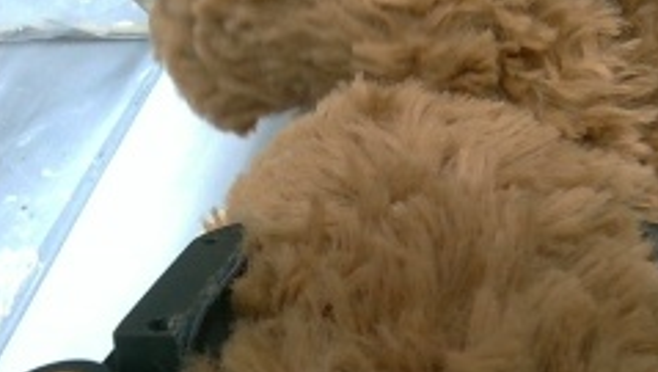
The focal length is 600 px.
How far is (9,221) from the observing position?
0.280m

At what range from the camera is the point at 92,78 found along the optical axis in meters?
0.328

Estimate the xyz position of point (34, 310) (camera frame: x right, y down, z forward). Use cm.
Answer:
(-11.6, 5.0, 24.7)

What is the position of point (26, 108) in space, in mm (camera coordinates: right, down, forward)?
(-154, -39, 327)

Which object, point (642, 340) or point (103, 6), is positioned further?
point (103, 6)

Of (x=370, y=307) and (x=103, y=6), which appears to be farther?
(x=103, y=6)

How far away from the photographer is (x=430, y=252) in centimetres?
7.5

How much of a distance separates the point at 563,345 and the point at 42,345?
0.221 metres

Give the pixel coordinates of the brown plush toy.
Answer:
(458, 348)

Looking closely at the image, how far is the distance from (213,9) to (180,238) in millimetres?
139

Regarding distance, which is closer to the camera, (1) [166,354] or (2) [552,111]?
(1) [166,354]

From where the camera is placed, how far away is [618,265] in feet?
0.243

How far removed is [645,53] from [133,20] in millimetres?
291

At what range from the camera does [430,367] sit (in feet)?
0.212

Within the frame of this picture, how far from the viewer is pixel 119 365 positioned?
0.215 feet

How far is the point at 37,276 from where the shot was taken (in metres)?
0.257

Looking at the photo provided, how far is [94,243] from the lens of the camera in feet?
0.853

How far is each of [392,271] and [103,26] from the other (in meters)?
0.311
